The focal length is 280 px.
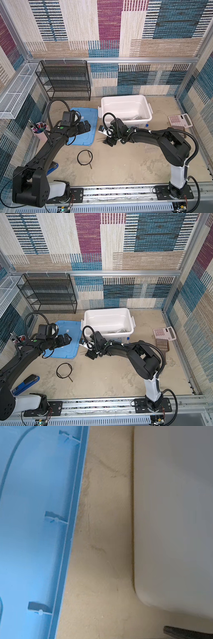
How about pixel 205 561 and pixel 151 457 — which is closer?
pixel 205 561

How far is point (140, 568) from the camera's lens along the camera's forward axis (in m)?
0.275

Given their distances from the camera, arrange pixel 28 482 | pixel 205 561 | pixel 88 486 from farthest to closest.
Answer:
pixel 88 486 → pixel 28 482 → pixel 205 561

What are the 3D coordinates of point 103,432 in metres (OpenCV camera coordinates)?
(-0.006, -0.094, 0.300)

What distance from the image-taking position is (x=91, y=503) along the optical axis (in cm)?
27.9

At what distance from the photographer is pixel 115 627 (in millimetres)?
274

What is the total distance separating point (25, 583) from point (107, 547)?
92mm

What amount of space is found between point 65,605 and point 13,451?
0.133 metres

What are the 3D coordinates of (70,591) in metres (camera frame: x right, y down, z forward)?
(-0.034, 0.050, 0.252)

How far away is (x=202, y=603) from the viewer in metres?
0.214

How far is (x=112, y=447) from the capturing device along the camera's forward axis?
0.303 metres

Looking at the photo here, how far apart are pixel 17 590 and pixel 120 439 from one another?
0.184 meters

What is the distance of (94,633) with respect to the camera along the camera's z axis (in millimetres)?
259

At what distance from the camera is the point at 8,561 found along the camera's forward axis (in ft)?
0.713

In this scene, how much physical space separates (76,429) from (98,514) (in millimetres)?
79

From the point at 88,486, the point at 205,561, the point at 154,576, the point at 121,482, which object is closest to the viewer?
the point at 205,561

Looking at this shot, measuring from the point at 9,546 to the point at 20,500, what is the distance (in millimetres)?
38

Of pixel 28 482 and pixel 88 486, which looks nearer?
pixel 28 482

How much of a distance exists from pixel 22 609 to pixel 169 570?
12.4 cm

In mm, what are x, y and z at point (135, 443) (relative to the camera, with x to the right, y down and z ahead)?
(25, -84, 306)

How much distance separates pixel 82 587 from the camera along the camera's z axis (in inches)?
10.24

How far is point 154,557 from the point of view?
0.846 feet
